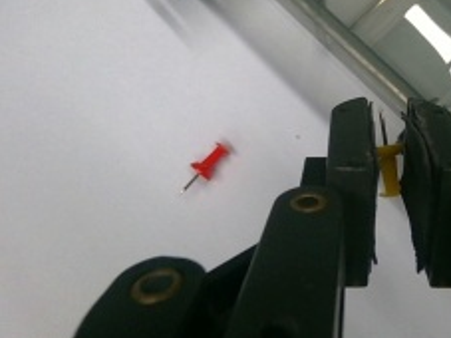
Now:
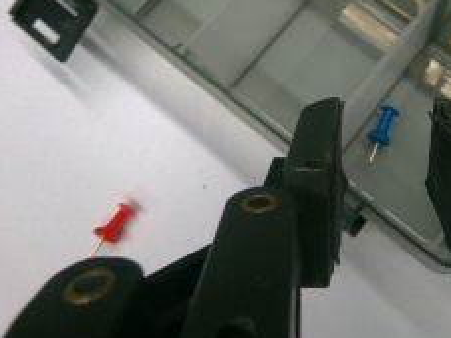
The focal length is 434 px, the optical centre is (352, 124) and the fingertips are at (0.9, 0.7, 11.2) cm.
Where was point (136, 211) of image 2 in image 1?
[229, 152]
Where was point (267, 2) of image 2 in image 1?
out of view
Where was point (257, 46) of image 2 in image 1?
[364, 7]
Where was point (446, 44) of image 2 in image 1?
out of view
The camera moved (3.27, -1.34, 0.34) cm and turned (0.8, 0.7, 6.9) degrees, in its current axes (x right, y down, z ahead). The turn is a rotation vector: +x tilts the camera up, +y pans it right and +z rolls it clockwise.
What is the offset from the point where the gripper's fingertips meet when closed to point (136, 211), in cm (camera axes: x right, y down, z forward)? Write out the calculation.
Match in image 1: (229, 152)
Lens distortion: small
With the camera's turn undone = (229, 152) rotated by (-0.8, -0.7, -6.9) degrees = (228, 173)
Parallax in x = 228 - 136 = 92 px
Pixels from centre = 228 - 352 = -124 px
Depth = (focal length * move right - pixels from centre * move ahead) / parallax = (434 * 3.27 - (-124) * 0.34) / 92 = (1419.18 - (-42.16)) / 92 = 1461.34 / 92 = 15.9 cm
Right of the camera = (x - centre x) * depth / focal length = (136 - 352) * 15.9 / 434 = -7.9 cm
Down from the camera = (y - centre y) * depth / focal length = (211 - 124) * 15.9 / 434 = 3.2 cm
Offset = (right, down, depth) - fingertips = (-7.9, 3.2, 15.9) - (0.9, 0.7, 11.2) = (-8.8, 2.5, 4.7) cm
If I closed now, would that point be between the fingertips? no
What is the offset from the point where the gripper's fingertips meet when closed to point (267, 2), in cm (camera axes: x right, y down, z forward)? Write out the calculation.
Match in image 1: out of view, so can't triangulate
Depth by eye ~ 14.6 cm
Right of the camera = (x - centre x) * depth / focal length = (267 - 352) * 14.6 / 434 = -2.9 cm
Down from the camera = (y - centre y) * depth / focal length = (2 - 124) * 14.6 / 434 = -4.1 cm
Offset = (right, down, depth) - fingertips = (-2.9, -4.1, 14.6) - (0.9, 0.7, 11.2) = (-3.8, -4.8, 3.4) cm
If I closed now, would that point be between the fingertips? no
